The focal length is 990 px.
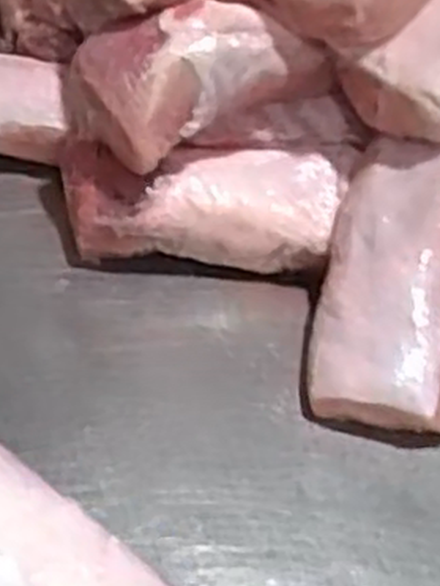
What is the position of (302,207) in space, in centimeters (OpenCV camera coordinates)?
(6.5, -6.9, 80.0)

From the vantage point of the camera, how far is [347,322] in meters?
0.729

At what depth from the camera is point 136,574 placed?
550 mm

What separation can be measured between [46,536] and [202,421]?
0.578 feet

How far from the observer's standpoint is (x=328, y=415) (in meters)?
0.705

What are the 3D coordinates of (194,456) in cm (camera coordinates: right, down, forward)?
(-1.7, 11.2, 67.6)

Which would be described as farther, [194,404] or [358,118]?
[358,118]

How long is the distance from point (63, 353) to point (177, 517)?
0.163 metres

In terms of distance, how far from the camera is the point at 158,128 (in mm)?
753

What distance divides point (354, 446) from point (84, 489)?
0.194 m

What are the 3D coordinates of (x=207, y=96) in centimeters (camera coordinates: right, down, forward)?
(-1.0, -14.8, 74.7)

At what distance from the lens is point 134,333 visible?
2.534ft

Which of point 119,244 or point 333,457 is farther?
point 119,244

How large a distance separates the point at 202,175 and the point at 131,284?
0.351ft

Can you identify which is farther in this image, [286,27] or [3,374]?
[286,27]

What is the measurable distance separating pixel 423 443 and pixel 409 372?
0.189 feet

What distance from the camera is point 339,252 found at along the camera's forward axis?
75.7 centimetres

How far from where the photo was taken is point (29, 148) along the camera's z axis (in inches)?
34.32

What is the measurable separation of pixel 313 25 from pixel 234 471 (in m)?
0.337

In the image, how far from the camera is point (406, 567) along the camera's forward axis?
63.1cm

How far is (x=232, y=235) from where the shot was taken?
79.9 cm
